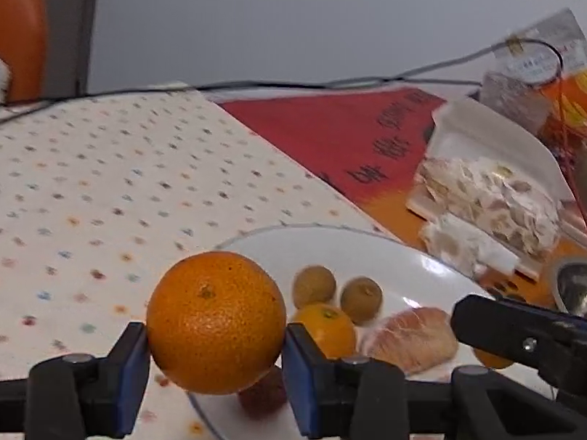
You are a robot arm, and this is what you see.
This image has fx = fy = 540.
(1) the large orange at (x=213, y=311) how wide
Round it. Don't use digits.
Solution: Four centimetres.
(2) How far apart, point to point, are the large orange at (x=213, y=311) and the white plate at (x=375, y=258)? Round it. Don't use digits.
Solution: Twenty-two centimetres.
